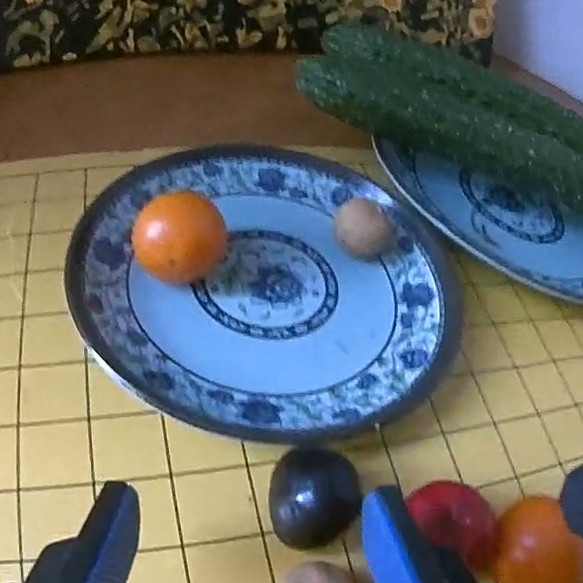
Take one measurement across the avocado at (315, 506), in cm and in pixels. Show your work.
Actual span ≈ 2.8 cm
Opposite edges: (315, 447), (315, 548)
Span in pixels = 548 - 447 = 101 px
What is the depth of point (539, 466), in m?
0.175
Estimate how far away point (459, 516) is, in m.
0.131
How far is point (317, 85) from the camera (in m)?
0.230
